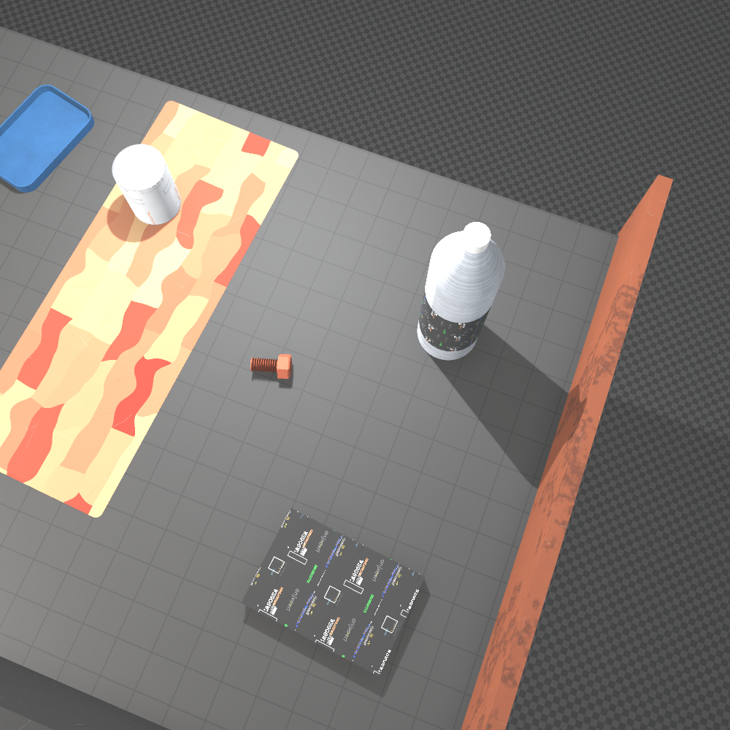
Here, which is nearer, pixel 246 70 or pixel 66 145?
pixel 66 145

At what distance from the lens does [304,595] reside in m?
1.020

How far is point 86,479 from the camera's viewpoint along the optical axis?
3.560ft

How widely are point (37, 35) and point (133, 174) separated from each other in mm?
1552

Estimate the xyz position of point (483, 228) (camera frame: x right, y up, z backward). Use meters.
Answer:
(0.128, 0.147, -0.855)

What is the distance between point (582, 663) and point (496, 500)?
95.1cm

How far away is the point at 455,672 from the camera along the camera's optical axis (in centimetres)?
101.4

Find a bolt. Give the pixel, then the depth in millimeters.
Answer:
(274, 365), 1110 millimeters

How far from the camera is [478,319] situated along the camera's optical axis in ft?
3.261

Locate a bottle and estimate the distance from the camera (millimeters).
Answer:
(459, 291), 908 millimeters

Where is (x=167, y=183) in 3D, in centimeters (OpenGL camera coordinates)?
(-28.1, 25.8, -112.9)

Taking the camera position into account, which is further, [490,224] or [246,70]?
[246,70]

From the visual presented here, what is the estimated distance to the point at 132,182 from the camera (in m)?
1.096

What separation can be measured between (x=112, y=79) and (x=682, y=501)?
5.131 feet

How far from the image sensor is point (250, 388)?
1124mm

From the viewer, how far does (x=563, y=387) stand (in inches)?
44.30

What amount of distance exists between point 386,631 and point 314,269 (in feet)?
1.704

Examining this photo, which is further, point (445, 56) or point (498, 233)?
point (445, 56)

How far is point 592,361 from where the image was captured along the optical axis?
3.361ft
